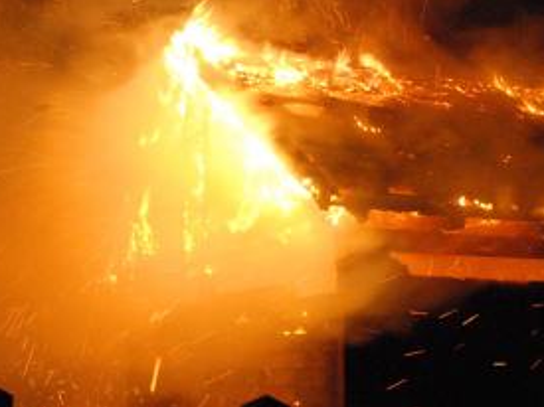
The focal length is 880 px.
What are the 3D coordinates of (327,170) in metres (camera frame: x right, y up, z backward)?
(0.43, 0.25, -6.82)

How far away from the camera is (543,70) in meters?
16.5

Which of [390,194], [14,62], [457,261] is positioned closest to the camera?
[390,194]

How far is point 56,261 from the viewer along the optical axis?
18297 mm

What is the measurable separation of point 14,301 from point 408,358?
483 inches

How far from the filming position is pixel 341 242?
762 cm

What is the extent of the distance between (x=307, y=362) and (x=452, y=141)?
2.59 meters

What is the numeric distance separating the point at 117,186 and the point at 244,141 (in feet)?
29.9

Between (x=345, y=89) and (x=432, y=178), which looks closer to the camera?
(x=432, y=178)

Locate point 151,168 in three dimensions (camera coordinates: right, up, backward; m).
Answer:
(-1.43, 0.41, -10.98)

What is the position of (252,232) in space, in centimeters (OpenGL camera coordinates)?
(-20, -31, -957)

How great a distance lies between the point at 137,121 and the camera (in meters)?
11.9

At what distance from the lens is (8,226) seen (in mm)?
18680

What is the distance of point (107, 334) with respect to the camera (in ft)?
52.3

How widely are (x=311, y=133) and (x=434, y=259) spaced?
2150 mm

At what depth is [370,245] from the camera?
7.44m

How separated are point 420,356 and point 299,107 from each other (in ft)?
8.52

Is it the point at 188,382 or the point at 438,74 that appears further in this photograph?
the point at 438,74

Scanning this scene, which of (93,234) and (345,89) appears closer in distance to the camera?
(345,89)

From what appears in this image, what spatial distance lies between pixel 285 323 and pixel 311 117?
189cm

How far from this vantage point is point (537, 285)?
307 inches

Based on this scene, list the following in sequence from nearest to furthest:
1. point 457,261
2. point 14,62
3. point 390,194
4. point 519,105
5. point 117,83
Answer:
point 390,194 < point 457,261 < point 519,105 < point 117,83 < point 14,62

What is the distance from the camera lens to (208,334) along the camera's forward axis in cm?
895
